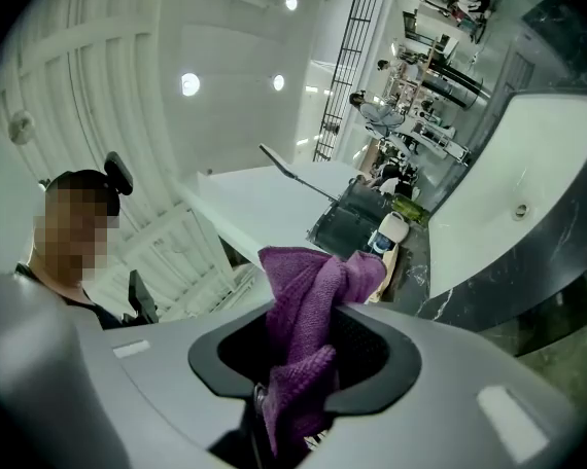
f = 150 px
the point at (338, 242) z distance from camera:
133.3 centimetres
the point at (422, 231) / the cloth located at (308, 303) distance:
49.0 centimetres
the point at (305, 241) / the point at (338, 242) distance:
38.4 centimetres
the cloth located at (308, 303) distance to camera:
8.9 centimetres
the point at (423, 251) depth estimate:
32.9 centimetres
